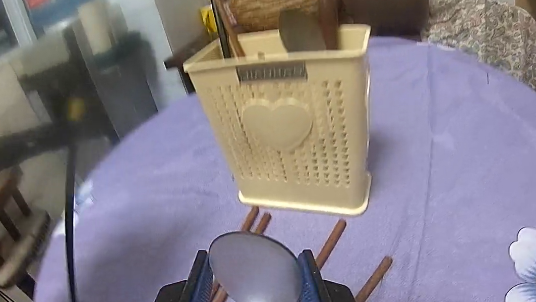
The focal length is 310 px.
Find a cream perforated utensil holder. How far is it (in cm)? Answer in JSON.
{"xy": [288, 117], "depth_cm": 22.6}
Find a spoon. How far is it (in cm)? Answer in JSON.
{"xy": [257, 270], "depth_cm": 11.4}
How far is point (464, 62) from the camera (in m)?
0.432
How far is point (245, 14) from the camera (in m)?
0.802
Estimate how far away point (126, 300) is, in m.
0.256
